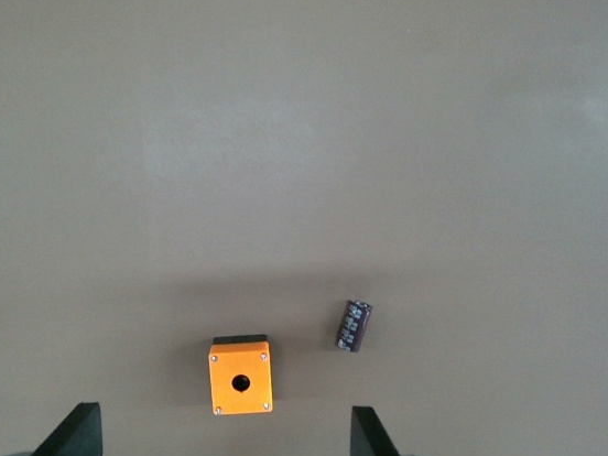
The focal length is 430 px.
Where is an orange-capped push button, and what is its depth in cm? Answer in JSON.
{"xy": [239, 359], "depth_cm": 50.4}
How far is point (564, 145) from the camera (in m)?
0.532
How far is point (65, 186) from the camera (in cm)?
52.9
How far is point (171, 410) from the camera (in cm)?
57.6
